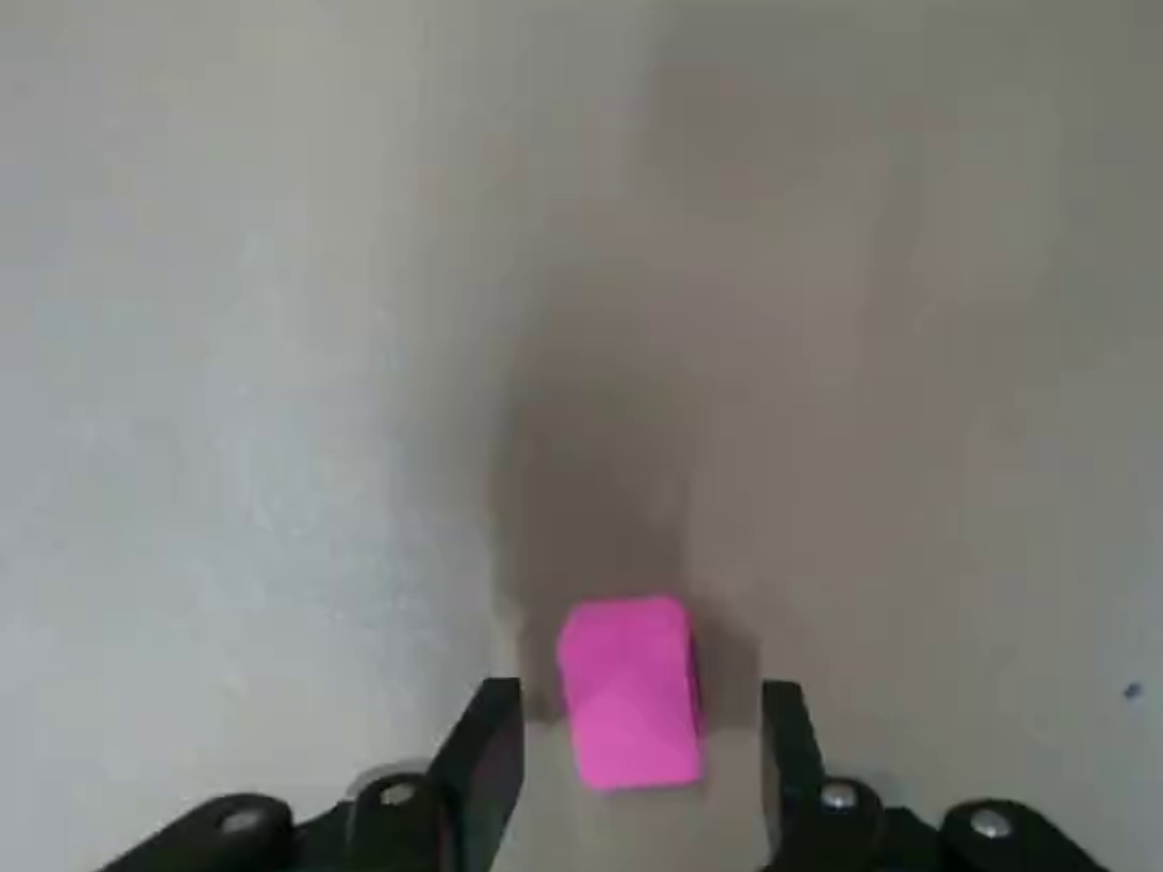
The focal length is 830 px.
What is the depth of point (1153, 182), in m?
0.140
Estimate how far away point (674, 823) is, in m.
0.171
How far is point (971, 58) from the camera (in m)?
0.138
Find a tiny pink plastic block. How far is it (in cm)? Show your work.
Position in the image: (625, 650)
Opposite edges: (621, 601), (637, 786)
Apparent span = sqrt((637 - 621)^2 + (786 - 601)^2) = 186 px
Real span ≈ 3.4 cm
Distance = focal length * real span / apparent span = 830 * 3.4 / 186 = 15.2 cm
